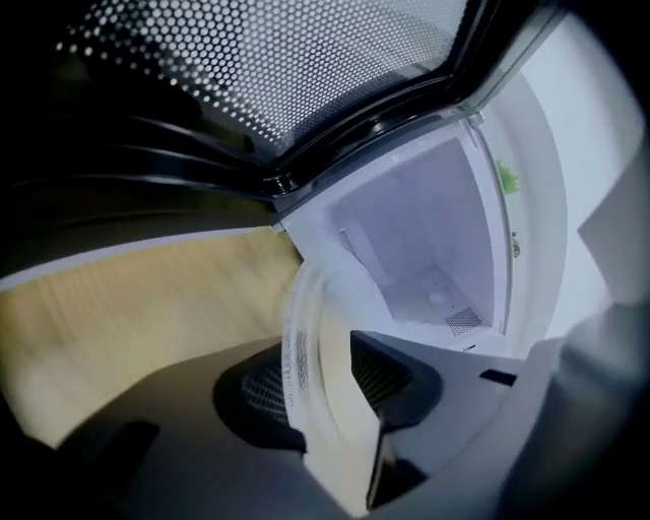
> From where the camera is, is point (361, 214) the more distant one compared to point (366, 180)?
Yes
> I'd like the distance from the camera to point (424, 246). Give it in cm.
37.2 cm
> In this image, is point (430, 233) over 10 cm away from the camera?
Yes
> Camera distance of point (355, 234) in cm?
40.9 cm
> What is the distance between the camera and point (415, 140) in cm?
10.9 cm
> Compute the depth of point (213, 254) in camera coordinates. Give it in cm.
9.9 cm
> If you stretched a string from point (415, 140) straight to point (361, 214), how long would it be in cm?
28.7 cm
